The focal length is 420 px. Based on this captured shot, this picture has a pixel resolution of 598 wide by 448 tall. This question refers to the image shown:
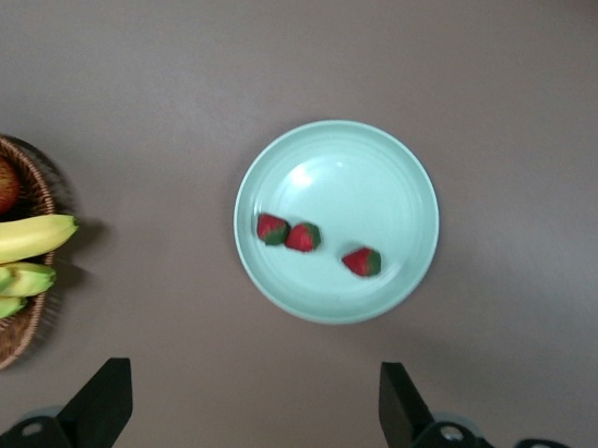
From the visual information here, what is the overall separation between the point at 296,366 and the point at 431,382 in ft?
0.473

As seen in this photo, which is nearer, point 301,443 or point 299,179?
point 299,179

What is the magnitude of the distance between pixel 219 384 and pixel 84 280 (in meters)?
0.192

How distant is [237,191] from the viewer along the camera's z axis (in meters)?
0.442

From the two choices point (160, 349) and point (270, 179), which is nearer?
point (270, 179)

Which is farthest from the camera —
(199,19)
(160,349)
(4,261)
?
(160,349)

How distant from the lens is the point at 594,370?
43.8 cm

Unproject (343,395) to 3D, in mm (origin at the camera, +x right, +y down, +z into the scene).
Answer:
(48, 186, 459)

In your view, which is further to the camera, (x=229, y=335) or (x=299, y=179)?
(x=229, y=335)

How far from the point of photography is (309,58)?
0.422 meters

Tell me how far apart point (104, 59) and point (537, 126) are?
44.3 cm

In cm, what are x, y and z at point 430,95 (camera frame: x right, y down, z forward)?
(12.9, -12.6, 41.9)

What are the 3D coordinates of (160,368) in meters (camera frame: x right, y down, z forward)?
(-0.156, 0.164, 0.470)

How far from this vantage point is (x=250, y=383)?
465 millimetres

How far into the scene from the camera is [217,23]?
424 millimetres

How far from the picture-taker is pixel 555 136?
1.364ft

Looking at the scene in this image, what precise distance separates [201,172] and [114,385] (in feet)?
1.087

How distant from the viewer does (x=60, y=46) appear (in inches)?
17.18

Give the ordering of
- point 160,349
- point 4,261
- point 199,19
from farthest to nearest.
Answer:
point 160,349, point 199,19, point 4,261

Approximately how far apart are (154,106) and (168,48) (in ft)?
0.199

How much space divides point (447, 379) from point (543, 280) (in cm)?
14.1

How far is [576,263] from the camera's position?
0.427 m

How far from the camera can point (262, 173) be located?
0.422 metres
